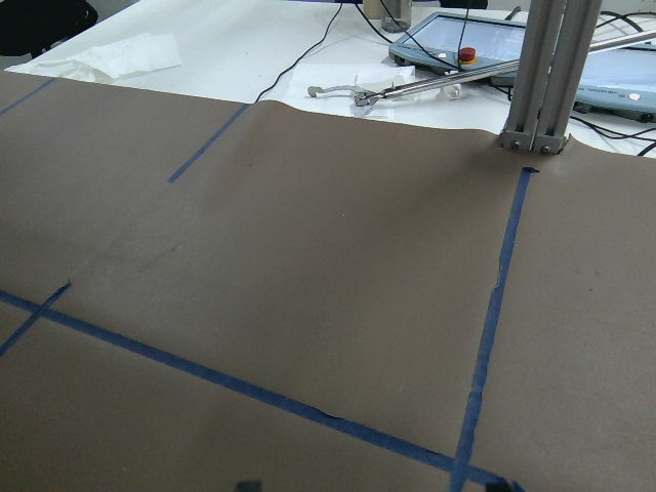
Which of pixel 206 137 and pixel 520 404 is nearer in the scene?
pixel 520 404

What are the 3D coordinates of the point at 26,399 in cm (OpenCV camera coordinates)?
(-25.0, 12.8, 38.9)

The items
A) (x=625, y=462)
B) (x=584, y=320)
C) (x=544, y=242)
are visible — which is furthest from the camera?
(x=544, y=242)

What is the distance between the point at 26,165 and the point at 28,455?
0.44 m

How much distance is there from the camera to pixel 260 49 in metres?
1.09

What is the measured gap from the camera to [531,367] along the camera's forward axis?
0.36 meters

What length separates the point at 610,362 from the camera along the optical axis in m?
0.36

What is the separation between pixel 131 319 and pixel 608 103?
75.2 centimetres

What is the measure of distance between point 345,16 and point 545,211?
0.90 metres

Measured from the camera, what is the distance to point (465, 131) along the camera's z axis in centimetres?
59.3

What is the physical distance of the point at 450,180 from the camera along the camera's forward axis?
1.740ft

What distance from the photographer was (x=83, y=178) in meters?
0.61

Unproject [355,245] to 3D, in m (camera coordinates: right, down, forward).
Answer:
(0.026, 0.001, 0.476)

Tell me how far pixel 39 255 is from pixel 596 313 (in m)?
0.55

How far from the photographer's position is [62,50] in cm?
120.2

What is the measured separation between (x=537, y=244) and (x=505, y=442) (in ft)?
0.66

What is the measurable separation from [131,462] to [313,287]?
20.1 centimetres

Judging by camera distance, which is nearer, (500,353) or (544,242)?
(500,353)

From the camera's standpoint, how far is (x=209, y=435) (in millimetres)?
353

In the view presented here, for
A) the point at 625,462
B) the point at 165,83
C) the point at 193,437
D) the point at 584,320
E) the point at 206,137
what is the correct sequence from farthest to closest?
the point at 165,83
the point at 206,137
the point at 584,320
the point at 193,437
the point at 625,462

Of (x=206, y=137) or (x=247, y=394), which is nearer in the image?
(x=247, y=394)

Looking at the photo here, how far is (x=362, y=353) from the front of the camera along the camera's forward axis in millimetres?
388

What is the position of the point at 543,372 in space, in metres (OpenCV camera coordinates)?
(0.163, 0.098, 0.361)
